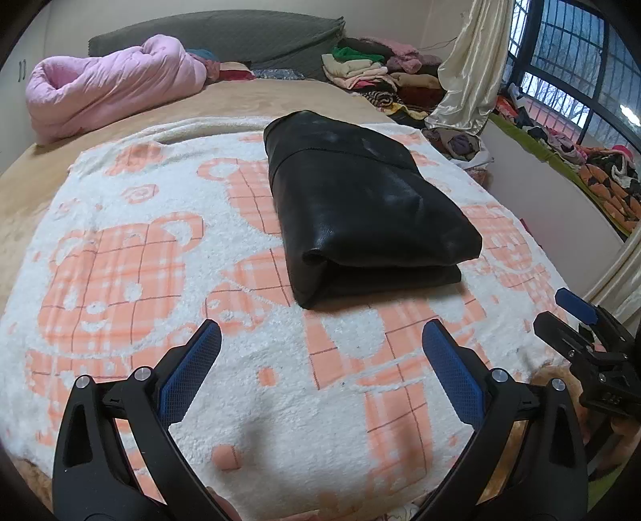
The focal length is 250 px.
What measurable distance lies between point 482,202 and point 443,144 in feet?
3.818

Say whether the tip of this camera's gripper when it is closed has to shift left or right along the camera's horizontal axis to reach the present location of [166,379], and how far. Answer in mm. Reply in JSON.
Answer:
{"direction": "left", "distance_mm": 52}

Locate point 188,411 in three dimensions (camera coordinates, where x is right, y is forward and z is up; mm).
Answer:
(-101, 140, -120)

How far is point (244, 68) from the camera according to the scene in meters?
1.262

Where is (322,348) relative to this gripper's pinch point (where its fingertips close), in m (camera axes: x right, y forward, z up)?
(0.002, 0.073, -0.046)

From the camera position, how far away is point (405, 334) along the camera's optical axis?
22.8 centimetres

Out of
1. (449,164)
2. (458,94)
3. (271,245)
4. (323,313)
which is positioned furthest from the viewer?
(458,94)

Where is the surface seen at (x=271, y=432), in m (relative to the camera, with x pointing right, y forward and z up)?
(-0.036, 0.146, -0.132)

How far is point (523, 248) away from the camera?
0.402 metres

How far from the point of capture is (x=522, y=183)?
4.135ft

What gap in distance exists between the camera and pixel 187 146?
1.383 ft

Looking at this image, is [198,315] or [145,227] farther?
[145,227]

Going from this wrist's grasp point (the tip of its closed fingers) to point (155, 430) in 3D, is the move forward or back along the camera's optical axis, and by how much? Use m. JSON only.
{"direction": "back", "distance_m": 0.090}

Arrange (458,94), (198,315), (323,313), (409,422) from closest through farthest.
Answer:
1. (409,422)
2. (198,315)
3. (323,313)
4. (458,94)

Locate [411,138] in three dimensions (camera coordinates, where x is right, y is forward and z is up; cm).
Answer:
(29.6, 70.3, 37.9)

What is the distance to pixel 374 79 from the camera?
133.1cm

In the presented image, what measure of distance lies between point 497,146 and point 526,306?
5.711 feet

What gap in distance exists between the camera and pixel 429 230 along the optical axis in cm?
22.5

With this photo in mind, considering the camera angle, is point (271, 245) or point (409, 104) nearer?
point (271, 245)

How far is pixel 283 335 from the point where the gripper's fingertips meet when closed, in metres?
0.088

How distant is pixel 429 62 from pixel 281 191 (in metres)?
1.968

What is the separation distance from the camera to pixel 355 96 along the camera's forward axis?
4.028 ft

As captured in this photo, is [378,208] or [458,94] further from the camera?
[458,94]

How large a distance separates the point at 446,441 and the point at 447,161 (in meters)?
0.716

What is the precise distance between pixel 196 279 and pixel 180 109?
2.586ft

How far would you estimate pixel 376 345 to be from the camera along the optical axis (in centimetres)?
21.4

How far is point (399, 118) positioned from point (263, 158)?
4.820 feet
